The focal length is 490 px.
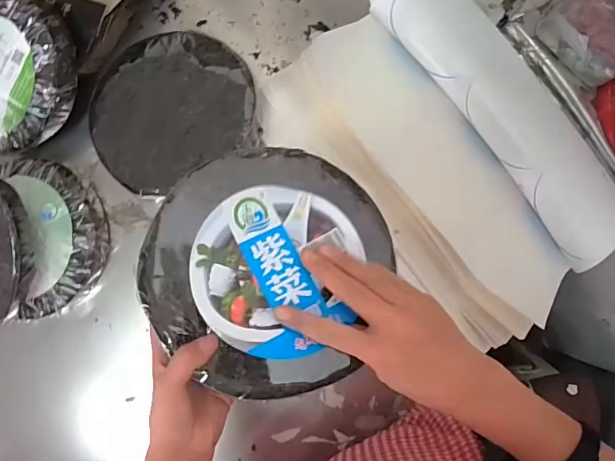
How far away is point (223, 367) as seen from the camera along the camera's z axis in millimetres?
364

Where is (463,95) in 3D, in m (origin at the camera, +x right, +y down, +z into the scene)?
(0.193, -0.170, 0.575)

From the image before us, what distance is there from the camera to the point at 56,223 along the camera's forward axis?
53.0 centimetres

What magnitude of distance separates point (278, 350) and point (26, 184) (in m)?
0.395

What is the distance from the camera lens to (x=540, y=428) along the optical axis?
12.56 inches

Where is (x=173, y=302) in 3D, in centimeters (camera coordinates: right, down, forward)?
(-10.3, 5.4, 36.6)

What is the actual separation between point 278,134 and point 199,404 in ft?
1.154

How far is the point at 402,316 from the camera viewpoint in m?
0.348

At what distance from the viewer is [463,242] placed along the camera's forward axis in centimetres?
55.3

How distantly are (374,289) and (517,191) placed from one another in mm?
344

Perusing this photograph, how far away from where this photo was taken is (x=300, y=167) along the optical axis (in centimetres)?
40.8

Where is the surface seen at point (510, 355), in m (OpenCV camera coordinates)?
(0.425, 0.246, 0.936)

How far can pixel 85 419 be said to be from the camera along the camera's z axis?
57.0 centimetres

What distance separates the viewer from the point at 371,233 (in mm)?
403

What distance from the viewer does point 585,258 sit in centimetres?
58.1
